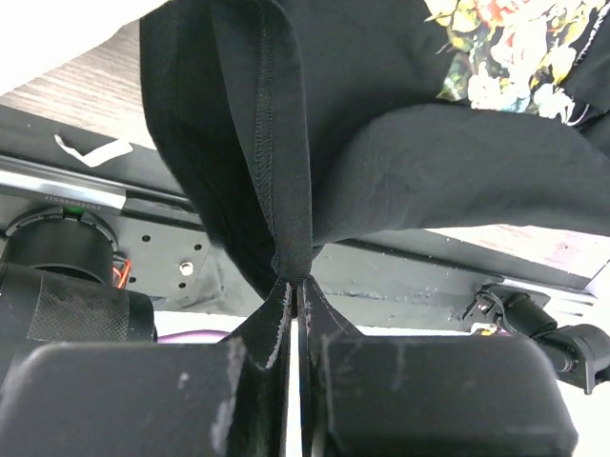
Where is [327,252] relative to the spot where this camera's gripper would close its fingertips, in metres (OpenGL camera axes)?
(0.025, -0.004, -0.222)

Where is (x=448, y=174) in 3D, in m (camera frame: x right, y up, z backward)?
(0.129, 0.051, -0.338)

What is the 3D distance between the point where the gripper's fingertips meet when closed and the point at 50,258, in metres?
0.148

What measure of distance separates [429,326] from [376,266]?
17.7cm

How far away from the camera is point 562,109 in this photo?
1.265 ft

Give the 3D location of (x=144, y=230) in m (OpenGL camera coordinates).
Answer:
(-0.122, 0.000, -0.282)

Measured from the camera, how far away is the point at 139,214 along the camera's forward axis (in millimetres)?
276

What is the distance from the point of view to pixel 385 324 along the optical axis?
479 mm

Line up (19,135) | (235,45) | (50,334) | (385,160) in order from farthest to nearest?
(385,160), (19,135), (235,45), (50,334)

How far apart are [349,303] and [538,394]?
403mm

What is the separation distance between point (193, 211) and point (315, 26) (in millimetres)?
158

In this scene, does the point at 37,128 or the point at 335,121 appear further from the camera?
the point at 335,121

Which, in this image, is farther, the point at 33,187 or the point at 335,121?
the point at 335,121

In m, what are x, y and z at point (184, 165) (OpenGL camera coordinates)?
(-0.085, 0.046, -0.260)

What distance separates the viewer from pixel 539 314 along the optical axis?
0.537 m

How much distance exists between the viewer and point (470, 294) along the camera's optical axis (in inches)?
20.86

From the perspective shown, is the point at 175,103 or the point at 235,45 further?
the point at 175,103

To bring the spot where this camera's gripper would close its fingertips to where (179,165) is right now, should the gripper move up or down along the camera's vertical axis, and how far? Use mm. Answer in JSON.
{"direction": "up", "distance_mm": 64}

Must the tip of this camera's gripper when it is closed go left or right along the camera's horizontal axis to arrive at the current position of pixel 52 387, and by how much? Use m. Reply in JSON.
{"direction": "left", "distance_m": 0.018}

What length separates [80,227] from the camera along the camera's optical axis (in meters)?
0.238

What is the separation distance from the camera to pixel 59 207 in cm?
24.3

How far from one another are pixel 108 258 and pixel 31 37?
0.456ft

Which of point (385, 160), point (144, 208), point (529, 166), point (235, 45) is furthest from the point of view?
point (529, 166)

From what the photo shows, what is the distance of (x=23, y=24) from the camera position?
129 mm

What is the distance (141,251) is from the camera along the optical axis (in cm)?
29.1

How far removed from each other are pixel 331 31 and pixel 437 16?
84 millimetres

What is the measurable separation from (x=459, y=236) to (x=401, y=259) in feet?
0.277
